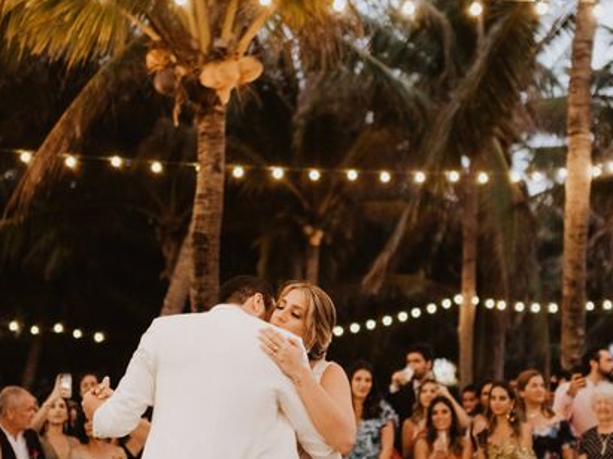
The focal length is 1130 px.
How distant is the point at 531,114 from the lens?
2138 centimetres

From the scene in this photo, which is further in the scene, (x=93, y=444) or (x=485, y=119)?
(x=485, y=119)

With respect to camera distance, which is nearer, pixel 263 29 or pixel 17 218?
pixel 263 29

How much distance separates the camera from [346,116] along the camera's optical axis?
23.3 metres

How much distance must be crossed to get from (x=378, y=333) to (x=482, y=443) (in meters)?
20.0

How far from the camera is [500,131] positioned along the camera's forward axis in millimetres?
19446

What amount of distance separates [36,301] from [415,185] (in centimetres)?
1013

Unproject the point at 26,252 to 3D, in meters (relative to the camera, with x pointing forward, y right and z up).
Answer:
(26.25, -6.53, -0.54)

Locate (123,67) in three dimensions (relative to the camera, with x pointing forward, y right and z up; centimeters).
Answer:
(1670, -271, 239)

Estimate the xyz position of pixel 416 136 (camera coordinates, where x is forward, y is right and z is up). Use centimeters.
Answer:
(2257, 220, 186)

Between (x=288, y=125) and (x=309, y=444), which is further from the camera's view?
(x=288, y=125)

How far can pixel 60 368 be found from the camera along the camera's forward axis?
93.8ft

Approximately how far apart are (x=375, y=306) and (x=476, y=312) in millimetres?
2619

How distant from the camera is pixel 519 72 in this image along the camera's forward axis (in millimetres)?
14810

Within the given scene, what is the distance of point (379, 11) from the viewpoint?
22.9 metres

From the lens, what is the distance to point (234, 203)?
24729 mm

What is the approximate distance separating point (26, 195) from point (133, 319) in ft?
46.9

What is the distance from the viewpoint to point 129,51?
54.5 ft

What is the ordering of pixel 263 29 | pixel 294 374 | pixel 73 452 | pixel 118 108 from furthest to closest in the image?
pixel 118 108 > pixel 263 29 > pixel 73 452 > pixel 294 374

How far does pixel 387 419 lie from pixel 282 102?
1578cm

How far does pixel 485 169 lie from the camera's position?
21.0 metres

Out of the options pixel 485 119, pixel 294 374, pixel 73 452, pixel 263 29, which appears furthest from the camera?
pixel 485 119

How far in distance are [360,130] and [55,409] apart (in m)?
16.1
